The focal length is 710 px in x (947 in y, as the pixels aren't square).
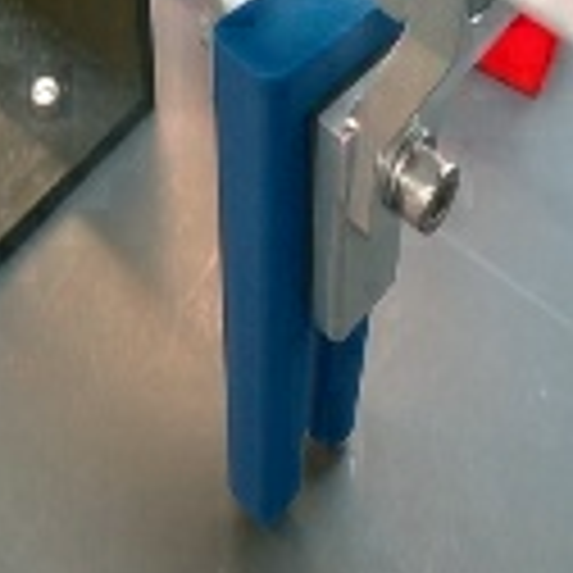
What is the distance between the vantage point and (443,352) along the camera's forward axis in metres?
0.220

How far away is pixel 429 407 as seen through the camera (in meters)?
0.209

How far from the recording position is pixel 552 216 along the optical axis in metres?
0.253

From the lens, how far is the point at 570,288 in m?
0.237

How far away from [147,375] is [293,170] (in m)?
0.097

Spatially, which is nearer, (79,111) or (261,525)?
(261,525)

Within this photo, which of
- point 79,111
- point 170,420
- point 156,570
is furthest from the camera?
point 79,111

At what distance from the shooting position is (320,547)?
0.605ft

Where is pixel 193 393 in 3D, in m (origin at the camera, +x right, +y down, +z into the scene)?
(-0.027, 0.024, 0.205)

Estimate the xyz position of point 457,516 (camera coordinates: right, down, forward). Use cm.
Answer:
(4.7, 4.8, 19.2)

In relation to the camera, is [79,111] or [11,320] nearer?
[11,320]

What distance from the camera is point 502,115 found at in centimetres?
27.9

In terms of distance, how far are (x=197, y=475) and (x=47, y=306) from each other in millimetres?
64

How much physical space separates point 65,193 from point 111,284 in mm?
33

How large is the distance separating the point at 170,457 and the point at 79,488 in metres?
0.025

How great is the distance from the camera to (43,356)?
208mm

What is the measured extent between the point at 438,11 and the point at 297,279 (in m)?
0.053

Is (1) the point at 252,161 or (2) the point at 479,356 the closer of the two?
(1) the point at 252,161

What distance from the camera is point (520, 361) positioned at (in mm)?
221

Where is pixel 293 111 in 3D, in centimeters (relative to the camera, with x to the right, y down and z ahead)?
(0.1, -2.1, 12.0)

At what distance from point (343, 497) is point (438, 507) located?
2.7 centimetres

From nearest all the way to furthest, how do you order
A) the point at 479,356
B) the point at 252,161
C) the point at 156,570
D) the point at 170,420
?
the point at 252,161
the point at 156,570
the point at 170,420
the point at 479,356

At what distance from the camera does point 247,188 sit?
0.420ft
